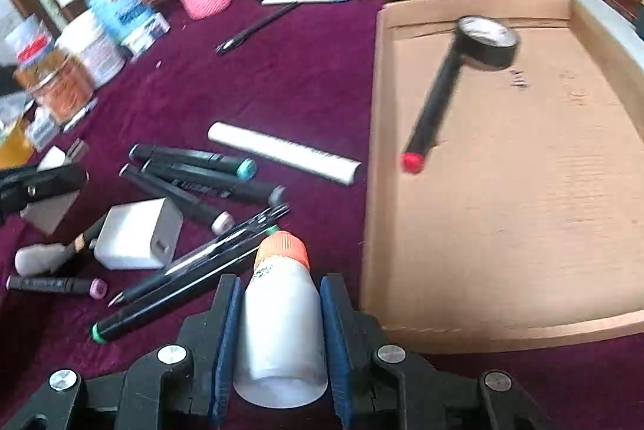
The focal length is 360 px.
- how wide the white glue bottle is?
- 24 mm.
